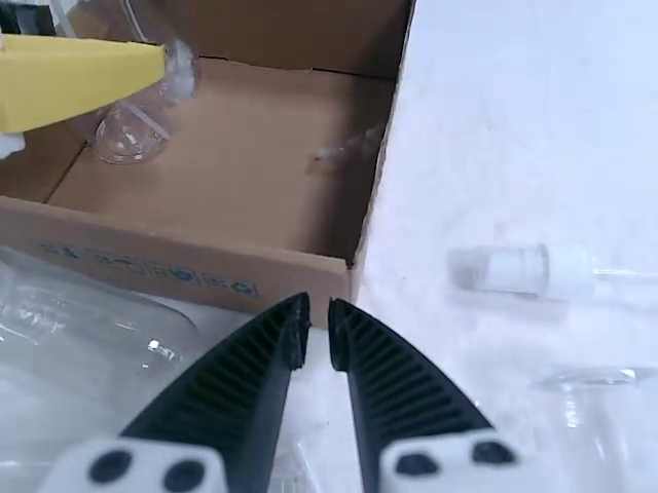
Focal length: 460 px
what is distance of point x=176, y=260 to the camera
Answer in centimeters. Roughly is fine. Leave out the unit. 15
Depth to point x=20, y=349, please. Answer in centimeters. Roughly is fine. Leave out the unit. 17
Point x=148, y=312 and point x=501, y=467: which one is nearer to the camera? point x=501, y=467
What's the as-the-crow-flies distance from point x=501, y=467 to point x=492, y=158 in centimeters? Roughly is fine. Leave out the unit. 17
